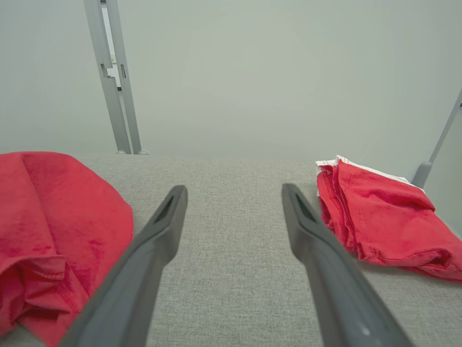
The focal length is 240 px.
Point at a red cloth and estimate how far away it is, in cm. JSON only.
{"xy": [25, 228], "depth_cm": 18.4}
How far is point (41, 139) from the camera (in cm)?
77.5
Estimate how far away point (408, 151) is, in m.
0.750
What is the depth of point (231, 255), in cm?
25.3
